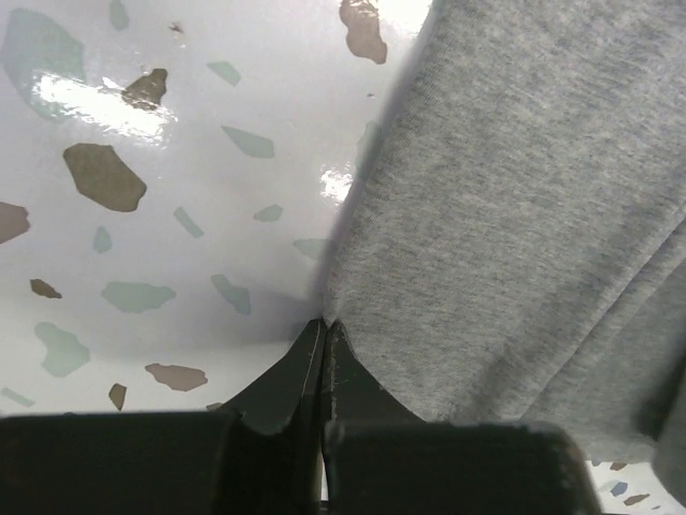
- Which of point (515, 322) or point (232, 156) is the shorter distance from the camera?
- Point (232, 156)
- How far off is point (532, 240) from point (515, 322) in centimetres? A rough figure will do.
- Approx. 4 centimetres
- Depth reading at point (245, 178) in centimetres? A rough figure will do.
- Approx. 12 centimetres
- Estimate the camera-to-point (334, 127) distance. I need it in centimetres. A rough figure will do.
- Approx. 12 centimetres
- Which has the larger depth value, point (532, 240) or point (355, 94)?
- Point (532, 240)
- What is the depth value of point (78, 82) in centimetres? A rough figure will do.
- Approx. 10 centimetres
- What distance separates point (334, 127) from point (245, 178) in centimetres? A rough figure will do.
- Approx. 3 centimetres
